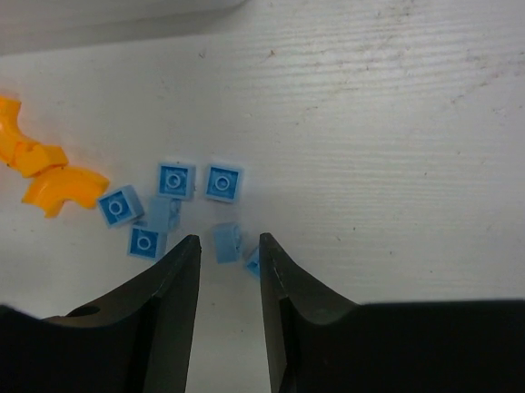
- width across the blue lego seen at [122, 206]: 0.7 inches.
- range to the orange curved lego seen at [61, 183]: 6.9 inches.
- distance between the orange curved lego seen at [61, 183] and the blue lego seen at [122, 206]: 1.3 inches.
